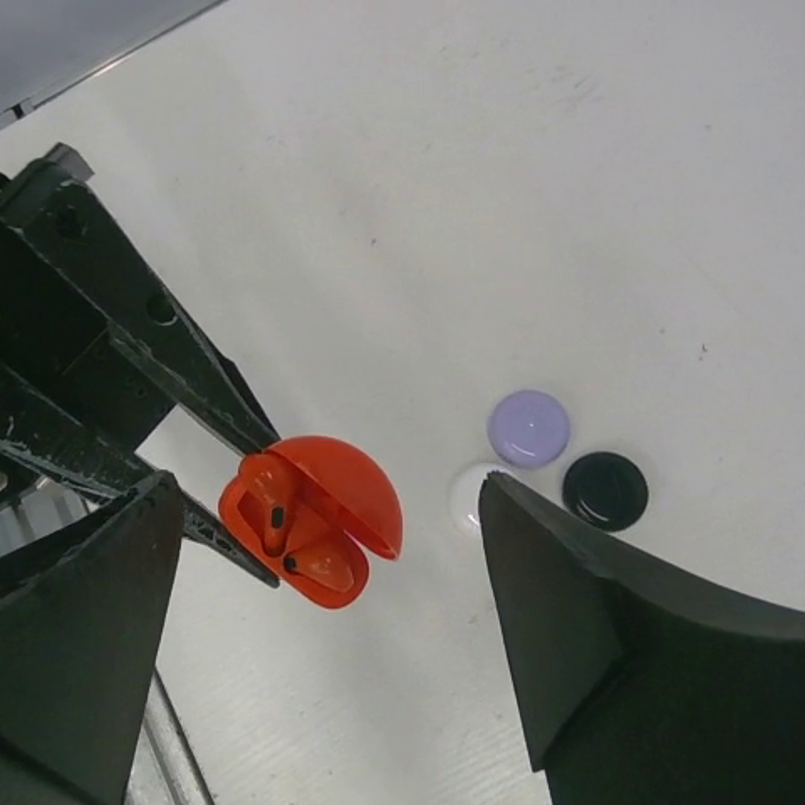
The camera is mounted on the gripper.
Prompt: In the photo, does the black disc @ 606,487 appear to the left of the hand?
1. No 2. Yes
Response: 1

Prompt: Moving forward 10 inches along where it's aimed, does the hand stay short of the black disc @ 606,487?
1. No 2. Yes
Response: 1

